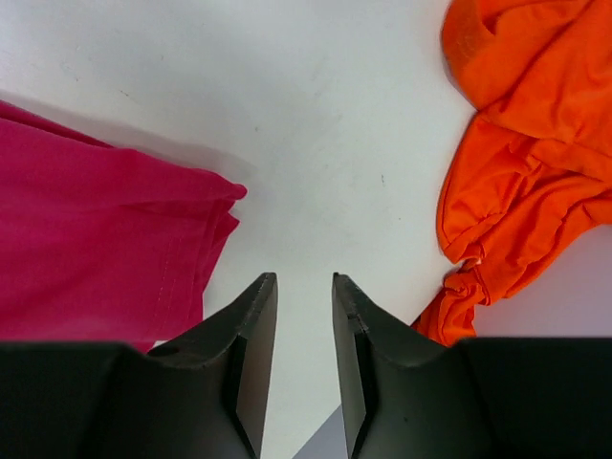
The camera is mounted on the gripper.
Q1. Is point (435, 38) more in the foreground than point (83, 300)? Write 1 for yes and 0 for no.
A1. 0

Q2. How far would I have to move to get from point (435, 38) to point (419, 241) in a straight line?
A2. 16.7 cm

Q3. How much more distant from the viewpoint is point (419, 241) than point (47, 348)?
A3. 30.4 cm

